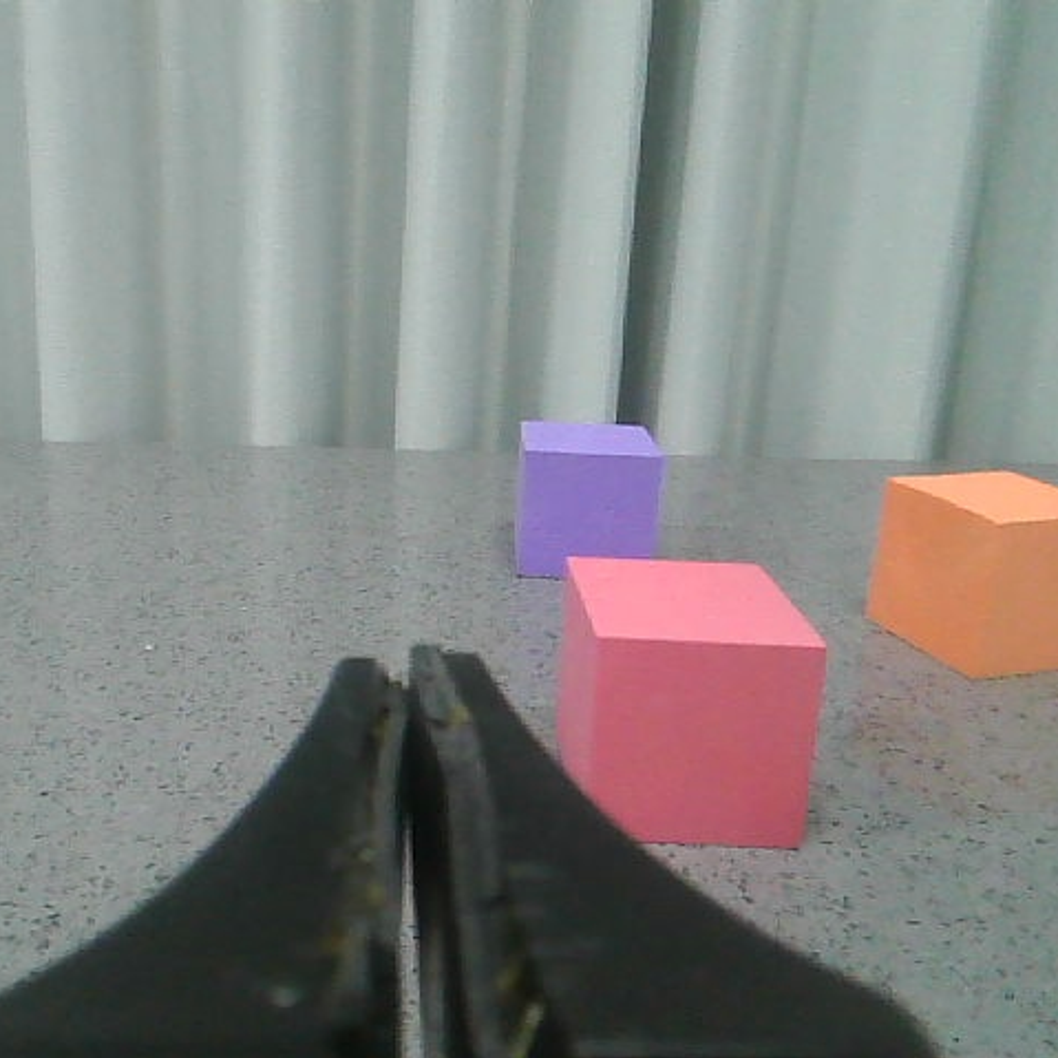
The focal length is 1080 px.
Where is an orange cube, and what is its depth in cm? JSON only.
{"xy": [992, 557], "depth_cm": 39.3}
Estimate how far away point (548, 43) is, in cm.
67.1
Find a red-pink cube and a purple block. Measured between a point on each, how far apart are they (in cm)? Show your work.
Red-pink cube: pixel (694, 663), depth ≈ 28.3 cm
Purple block: pixel (590, 475), depth ≈ 47.6 cm
Gap in the image plane ≈ 5.0 cm
Depth gap = 47.6 - 28.3 = 19.3 cm
Straight-line distance = √(gap in the image plane² + depth gap²) = √(5.0² + 19.3²) = 19.9 cm
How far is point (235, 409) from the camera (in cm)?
72.4
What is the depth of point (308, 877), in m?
0.069
